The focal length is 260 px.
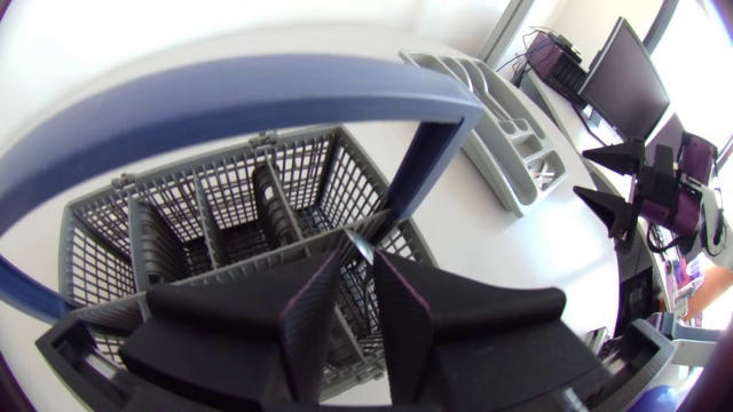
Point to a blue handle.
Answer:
[228,97]

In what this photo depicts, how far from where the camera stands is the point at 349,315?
0.703ft

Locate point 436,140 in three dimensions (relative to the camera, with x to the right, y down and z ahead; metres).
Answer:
(0.032, -0.019, 0.099)

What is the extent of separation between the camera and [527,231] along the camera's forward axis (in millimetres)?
339

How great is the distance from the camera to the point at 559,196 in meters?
0.422

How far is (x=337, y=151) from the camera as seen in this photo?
0.197 meters

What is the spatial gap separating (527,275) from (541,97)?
94.7 centimetres

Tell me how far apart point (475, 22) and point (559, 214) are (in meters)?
0.908

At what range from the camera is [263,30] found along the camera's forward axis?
0.486 metres

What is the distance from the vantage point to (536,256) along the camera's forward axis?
0.316m

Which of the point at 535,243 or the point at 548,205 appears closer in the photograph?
the point at 535,243

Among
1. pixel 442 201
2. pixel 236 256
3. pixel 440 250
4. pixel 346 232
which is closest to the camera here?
pixel 346 232

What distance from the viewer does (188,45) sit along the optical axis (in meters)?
0.402

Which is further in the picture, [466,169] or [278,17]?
[278,17]

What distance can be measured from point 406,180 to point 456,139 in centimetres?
4.3

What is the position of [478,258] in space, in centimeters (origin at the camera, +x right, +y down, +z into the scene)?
(15.2, 8.9, 29.0)

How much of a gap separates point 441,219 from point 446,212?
0.045 ft

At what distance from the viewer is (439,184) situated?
0.341 meters
